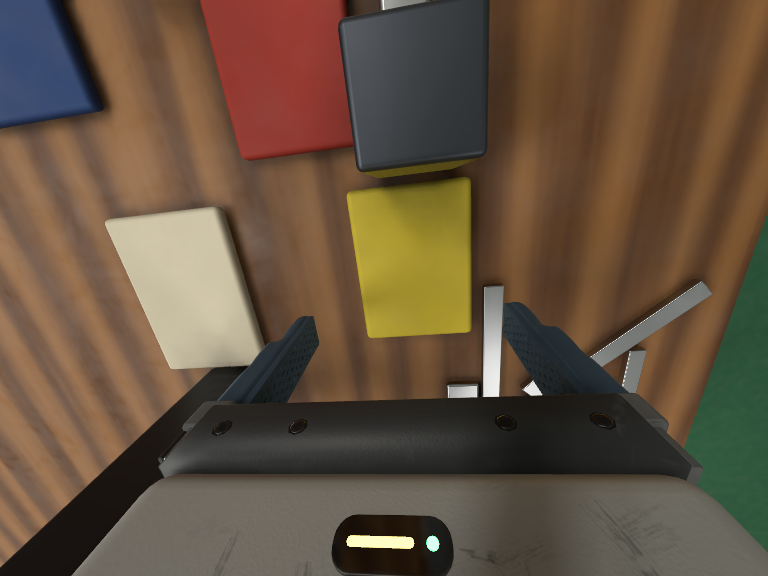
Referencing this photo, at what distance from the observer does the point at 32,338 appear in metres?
0.250

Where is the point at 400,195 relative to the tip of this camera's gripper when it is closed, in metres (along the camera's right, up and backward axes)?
(-0.003, 0.080, -0.011)

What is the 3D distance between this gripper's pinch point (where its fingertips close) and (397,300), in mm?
38

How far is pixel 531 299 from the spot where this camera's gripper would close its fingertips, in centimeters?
10.4

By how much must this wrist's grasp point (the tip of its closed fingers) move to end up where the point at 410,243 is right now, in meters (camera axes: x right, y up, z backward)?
(0.004, 0.052, -0.021)

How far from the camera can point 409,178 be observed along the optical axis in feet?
0.583

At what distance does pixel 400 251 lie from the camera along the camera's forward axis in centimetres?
18.5

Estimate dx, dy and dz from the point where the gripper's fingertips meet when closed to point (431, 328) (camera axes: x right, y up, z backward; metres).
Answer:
(0.022, -0.009, -0.042)

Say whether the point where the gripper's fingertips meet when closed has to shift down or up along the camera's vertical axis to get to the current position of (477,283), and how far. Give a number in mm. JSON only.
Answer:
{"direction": "up", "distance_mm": 25}

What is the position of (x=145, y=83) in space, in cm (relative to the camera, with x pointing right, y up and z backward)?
(-15.0, 12.8, -17.0)

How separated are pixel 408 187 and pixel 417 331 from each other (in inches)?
4.04

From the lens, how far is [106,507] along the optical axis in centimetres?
13.3

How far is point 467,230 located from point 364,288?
0.265 feet

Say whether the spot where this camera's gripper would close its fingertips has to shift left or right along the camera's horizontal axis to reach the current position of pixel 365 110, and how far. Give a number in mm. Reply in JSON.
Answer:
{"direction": "left", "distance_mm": 20}

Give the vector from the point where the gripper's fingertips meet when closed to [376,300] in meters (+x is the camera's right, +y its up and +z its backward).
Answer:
(-0.019, 0.012, -0.037)

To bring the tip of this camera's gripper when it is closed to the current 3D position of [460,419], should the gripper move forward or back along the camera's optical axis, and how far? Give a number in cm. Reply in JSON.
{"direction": "back", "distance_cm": 9.7}

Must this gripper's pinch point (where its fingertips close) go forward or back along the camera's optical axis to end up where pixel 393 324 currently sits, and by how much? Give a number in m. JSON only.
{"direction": "forward", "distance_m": 0.043}

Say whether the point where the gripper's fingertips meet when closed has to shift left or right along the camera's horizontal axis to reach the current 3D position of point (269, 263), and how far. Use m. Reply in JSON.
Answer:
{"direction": "left", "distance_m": 0.100}

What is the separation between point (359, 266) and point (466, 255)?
0.241ft

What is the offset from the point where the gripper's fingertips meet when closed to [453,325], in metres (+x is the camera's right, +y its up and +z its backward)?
(0.038, -0.006, -0.039)
